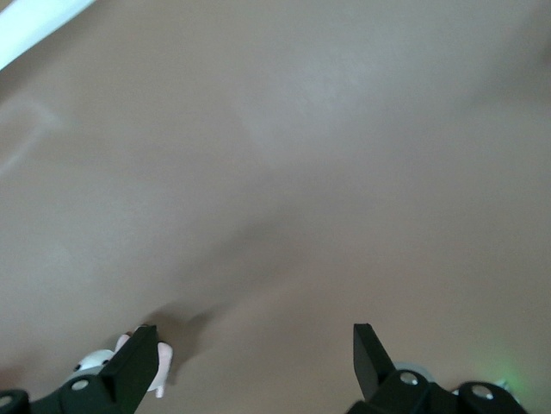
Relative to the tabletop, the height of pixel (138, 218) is 0.0 cm.
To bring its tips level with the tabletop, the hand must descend 44.3 cm.
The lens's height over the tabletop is 59.1 cm.
